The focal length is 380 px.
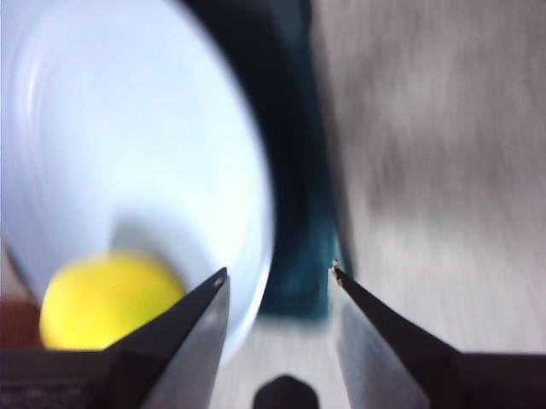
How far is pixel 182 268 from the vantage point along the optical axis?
0.194m

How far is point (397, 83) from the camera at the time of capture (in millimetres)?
134

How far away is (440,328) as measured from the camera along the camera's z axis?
0.502ft

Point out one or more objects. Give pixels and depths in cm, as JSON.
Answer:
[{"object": "plate", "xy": [128, 128], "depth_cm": 18.5}]

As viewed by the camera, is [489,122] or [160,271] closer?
[489,122]

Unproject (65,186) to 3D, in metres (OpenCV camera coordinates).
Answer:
(-0.121, -0.010, 0.218)

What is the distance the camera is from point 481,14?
11.6 centimetres

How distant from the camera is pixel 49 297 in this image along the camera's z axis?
0.173 meters

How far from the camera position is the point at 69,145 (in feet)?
0.684

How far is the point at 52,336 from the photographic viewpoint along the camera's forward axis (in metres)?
0.174

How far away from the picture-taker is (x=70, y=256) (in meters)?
0.231

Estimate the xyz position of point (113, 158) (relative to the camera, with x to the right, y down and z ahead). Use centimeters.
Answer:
(-8.5, -2.3, 19.7)

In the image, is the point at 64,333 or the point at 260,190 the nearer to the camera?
the point at 260,190

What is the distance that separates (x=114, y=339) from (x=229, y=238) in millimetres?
62

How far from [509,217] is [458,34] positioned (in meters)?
0.062

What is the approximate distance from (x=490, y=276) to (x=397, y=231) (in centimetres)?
3.5
